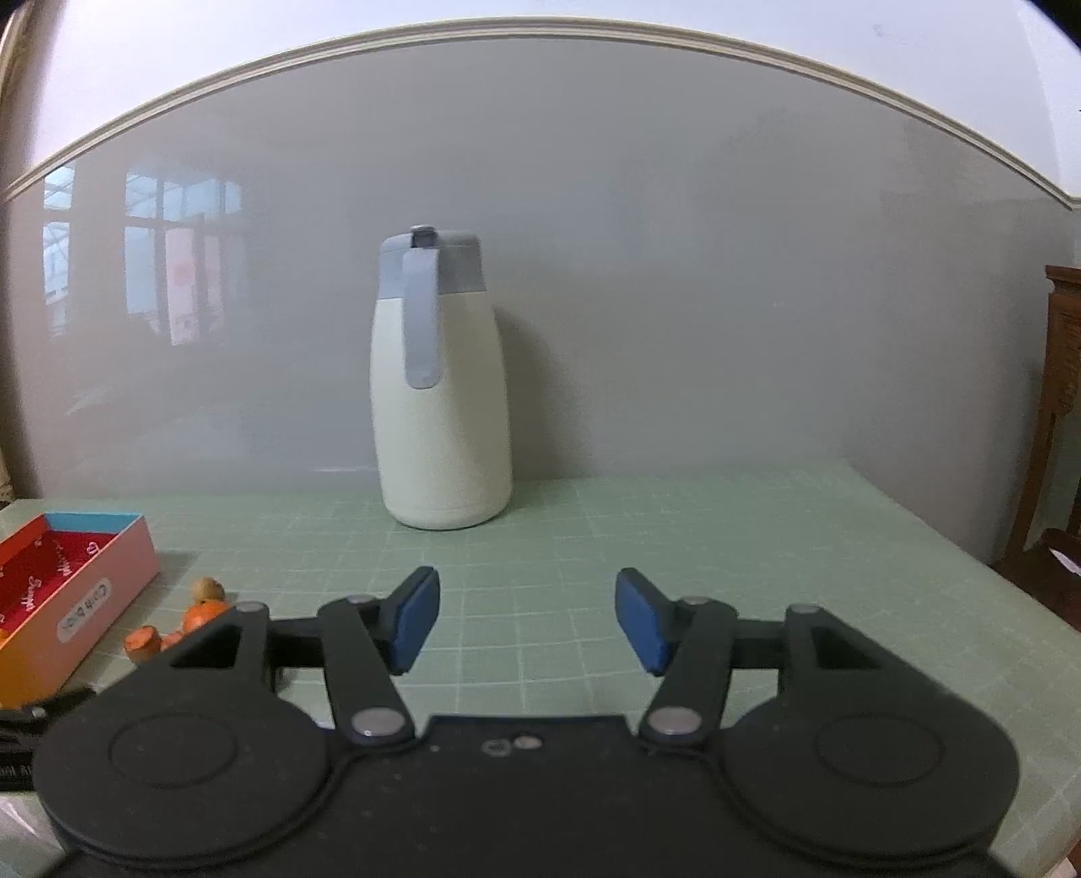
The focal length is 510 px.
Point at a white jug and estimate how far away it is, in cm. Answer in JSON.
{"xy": [443, 406], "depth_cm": 42.7}
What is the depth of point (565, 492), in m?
0.545
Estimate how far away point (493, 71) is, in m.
0.448
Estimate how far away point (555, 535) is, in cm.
45.0
